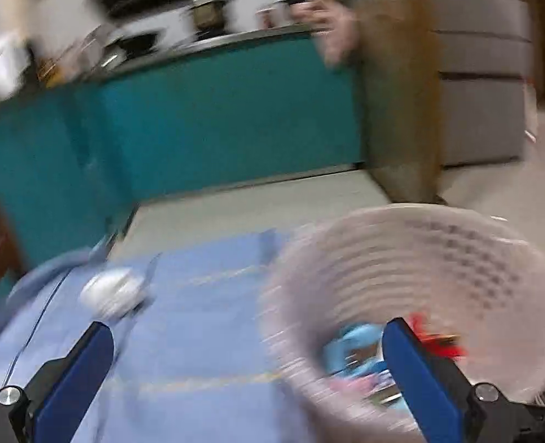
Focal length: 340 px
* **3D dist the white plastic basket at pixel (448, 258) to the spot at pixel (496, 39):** 1.67 metres.
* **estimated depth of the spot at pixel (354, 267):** 0.39 metres.
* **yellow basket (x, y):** Not found.
